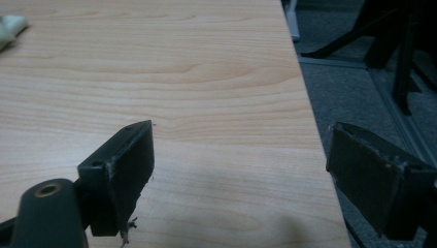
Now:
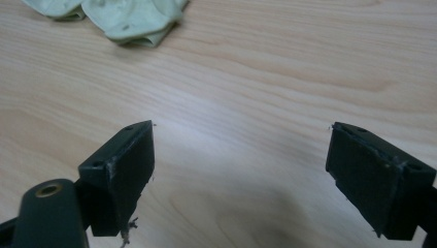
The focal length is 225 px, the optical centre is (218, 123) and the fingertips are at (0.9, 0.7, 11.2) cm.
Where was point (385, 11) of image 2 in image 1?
[199, 21]
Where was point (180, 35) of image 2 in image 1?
[14, 54]
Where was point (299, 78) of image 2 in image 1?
[125, 72]
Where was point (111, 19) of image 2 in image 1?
out of view
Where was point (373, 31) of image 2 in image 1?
[188, 34]
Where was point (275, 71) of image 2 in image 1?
[105, 71]
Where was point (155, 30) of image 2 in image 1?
out of view
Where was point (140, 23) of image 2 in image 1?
out of view
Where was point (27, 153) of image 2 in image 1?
out of view
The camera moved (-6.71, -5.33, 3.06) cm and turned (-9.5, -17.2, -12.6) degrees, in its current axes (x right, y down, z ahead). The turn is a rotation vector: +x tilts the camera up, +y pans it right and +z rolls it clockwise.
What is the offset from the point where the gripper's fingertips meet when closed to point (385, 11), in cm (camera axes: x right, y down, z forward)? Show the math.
Same point in image 1: (199, 21)
Lens distortion: small
Corrected for the turn = (199, 21) rotated by (9.5, 17.2, 12.6) degrees = (299, -27)
Shift in x = 299 - 385 = -86 px
Pixels from centre = 299 - 218 = 81 px
Depth = (focal length · move right - pixels from centre · move ahead) / shift = (225 · (-6.71) - 81 · 3.06) / (-86) = (-1509.75 - 247.86) / (-86) = -1757.61 / (-86) = 20.4 cm
Right of the camera ≈ 15.4 cm
Down from the camera ≈ -10.2 cm
Offset = (right, down, depth) - fingertips = (15.4, -10.2, 20.4) - (0.9, 0.7, 11.2) = (14.5, -10.9, 9.2) cm
If I closed now, would that point be between the fingertips? no
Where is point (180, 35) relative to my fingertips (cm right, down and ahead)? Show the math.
Same point in image 1: (14, 54)
Lens distortion: small
Corrected for the turn = (14, 54) rotated by (9.5, 17.2, 12.6) degrees = (123, -4)
Shift in x = 123 - 180 = -57 px
Pixels from centre = 123 - 218 = -95 px
Depth = (focal length · move right - pixels from centre · move ahead) / shift = (225 · (-6.71) - (-95) · 3.06) / (-57) = (-1509.75 - (-290.7)) / (-57) = -1219.05 / (-57) = 21.4 cm
Right of the camera = (x - centre x) · depth / focal length = (180 - 218) · 21.4 / 225 = -3.6 cm
Down from the camera = (y - centre y) · depth / focal length = (35 - 123) · 21.4 / 225 = -8.4 cm
Offset = (right, down, depth) - fingertips = (-3.6, -8.4, 21.4) - (0.9, 0.7, 11.2) = (-4.5, -9.1, 10.2) cm
If I closed now, would that point be between the fingertips? no
